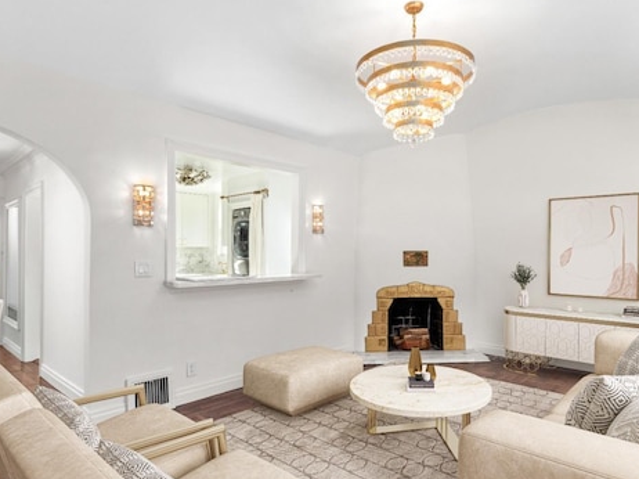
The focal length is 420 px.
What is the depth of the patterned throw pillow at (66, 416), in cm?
151.1
